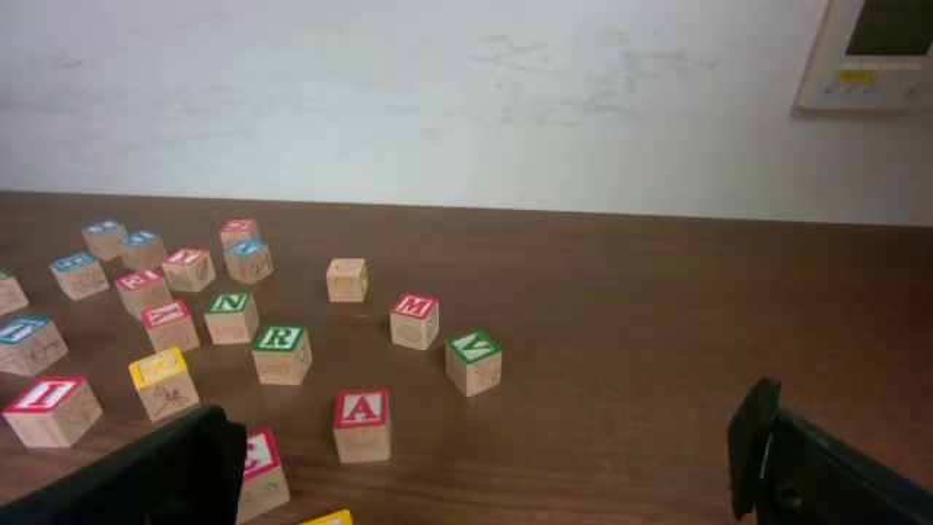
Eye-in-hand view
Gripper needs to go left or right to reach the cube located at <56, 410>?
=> left
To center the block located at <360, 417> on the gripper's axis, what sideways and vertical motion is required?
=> left by 2.4 in, down by 5.0 in
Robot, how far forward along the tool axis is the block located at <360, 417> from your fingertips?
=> 5.6 in
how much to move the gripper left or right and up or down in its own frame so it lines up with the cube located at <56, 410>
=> left by 9.7 in, down by 5.0 in
